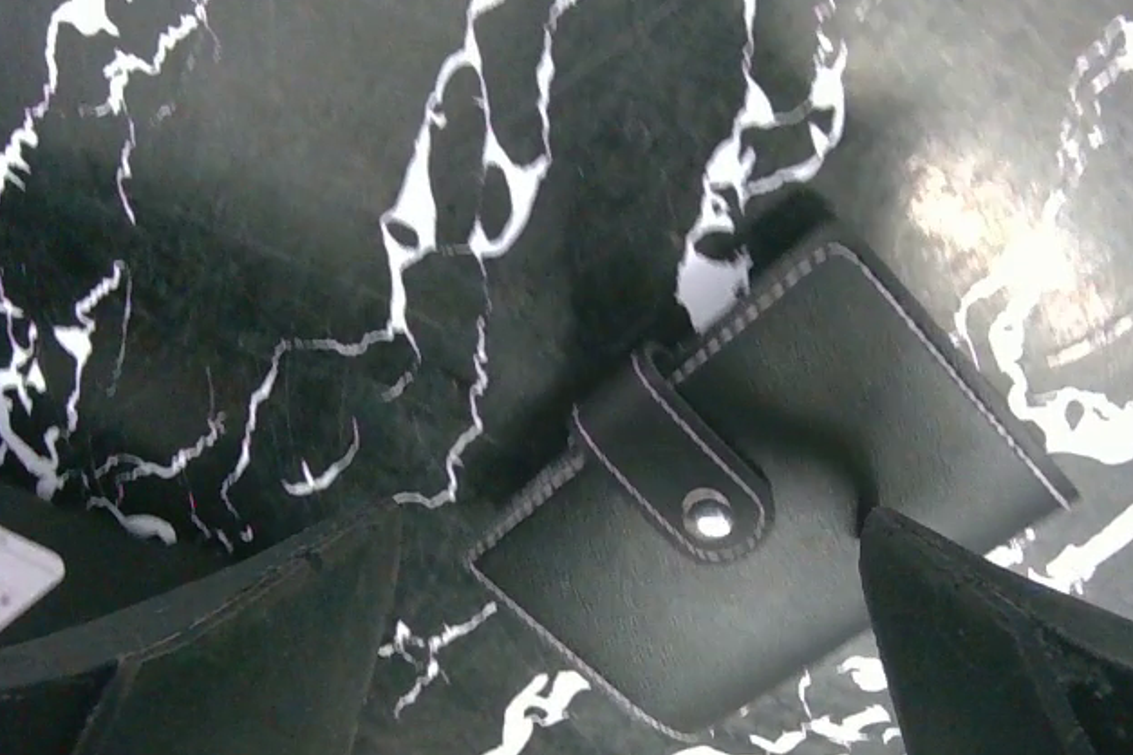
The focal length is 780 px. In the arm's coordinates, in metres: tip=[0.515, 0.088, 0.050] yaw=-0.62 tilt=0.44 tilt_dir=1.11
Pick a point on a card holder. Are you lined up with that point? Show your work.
Card holder: at (671, 551)
Spot straight below the gripper: (627, 510)
Gap right in the image ≈ 0.009 m
Gap up in the image ≈ -0.012 m
Image right, in the arm's axes = (cos(yaw), sin(yaw)) = (cos(-0.62), sin(-0.62)) = (0.814, -0.581)
Image up, in the arm's axes = (-sin(yaw), cos(yaw)) = (0.581, 0.814)
Move = gap right × image right + gap up × image up = 0.009 × (0.814, -0.581) + (-0.012) × (0.581, 0.814) = (0.000, -0.015) m
Target = tip + move = (0.515, 0.088) + (0.000, -0.015) = (0.515, 0.073) m
Length of the move = √(0.000² + (-0.015)²) = 0.015 m
Lined up (within 0.02 m)? 0.015 < 0.02, so yes
